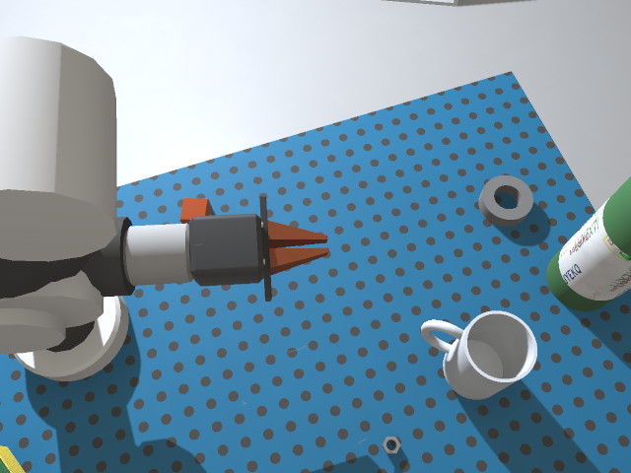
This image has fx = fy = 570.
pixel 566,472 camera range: 576 millimetres
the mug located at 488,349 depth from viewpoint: 624 millimetres
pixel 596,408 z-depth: 601 millimetres
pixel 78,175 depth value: 307 millimetres
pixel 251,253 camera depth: 500 millimetres
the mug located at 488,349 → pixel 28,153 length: 499 millimetres
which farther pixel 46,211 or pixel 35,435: pixel 35,435
